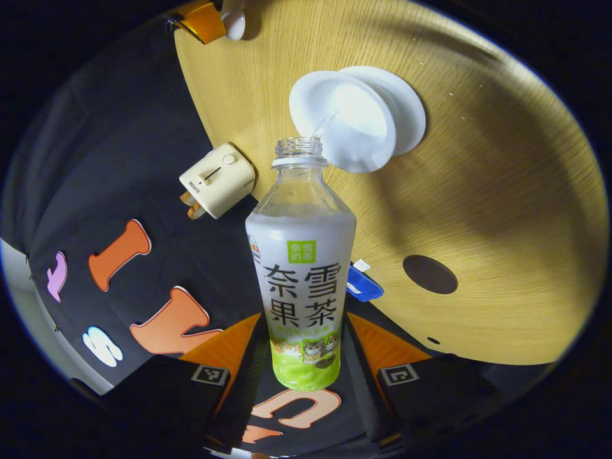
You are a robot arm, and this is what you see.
> Find which of point (415,223) and the open teacup at (350,124) lies farther from the camera.
Options: point (415,223) | the open teacup at (350,124)
point (415,223)
> Tell me the distance between the camera and point (465,284).
Options: 16.0 inches | 9.6 inches
9.6 inches
> What's the range from the camera to point (177,215)?
Options: 26.8 inches | 13.9 inches | 51.5 inches
26.8 inches
> Range to point (303,220)?
Options: 0.7 inches | 3.4 inches | 0.3 inches | 1.5 inches
3.4 inches
> Tell me the distance between the camera and point (309,98).
Options: 29.5 inches | 5.2 inches | 16.5 inches | 9.2 inches
5.2 inches
